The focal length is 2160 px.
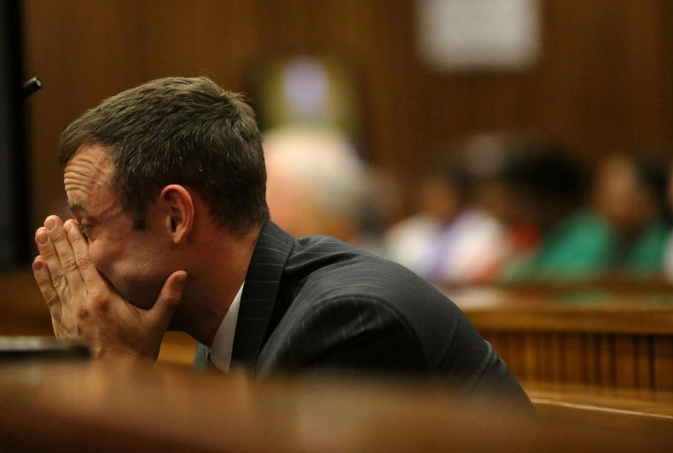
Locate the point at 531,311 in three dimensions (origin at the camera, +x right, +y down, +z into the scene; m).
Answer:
(0.49, 0.21, 5.41)

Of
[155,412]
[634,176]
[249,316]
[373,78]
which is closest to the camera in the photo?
[155,412]

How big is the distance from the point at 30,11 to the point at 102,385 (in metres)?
11.7

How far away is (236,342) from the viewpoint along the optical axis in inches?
120

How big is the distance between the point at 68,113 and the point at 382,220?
2408mm

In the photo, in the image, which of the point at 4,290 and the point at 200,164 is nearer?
the point at 200,164

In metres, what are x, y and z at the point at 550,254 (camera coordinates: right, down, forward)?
(1.25, 0.16, 12.58)

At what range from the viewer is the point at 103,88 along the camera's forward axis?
525 inches

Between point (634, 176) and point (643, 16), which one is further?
point (643, 16)

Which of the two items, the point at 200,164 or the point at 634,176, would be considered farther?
the point at 634,176

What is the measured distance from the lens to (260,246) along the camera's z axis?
3.21 metres

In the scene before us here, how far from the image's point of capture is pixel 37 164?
12.8m

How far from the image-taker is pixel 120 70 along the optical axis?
44.0ft

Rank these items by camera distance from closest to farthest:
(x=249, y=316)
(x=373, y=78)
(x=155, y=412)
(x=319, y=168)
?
(x=155, y=412), (x=249, y=316), (x=319, y=168), (x=373, y=78)

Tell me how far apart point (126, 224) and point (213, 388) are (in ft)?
6.16

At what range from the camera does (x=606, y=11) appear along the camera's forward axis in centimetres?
1565

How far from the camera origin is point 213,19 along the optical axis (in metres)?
13.9

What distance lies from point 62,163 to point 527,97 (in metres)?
12.1

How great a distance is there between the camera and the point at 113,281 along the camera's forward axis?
11.0ft

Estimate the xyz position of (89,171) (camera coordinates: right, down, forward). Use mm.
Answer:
(-374, -84, 3278)

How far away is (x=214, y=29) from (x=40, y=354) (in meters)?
12.1

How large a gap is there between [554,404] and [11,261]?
921 millimetres

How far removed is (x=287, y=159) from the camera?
7513 millimetres
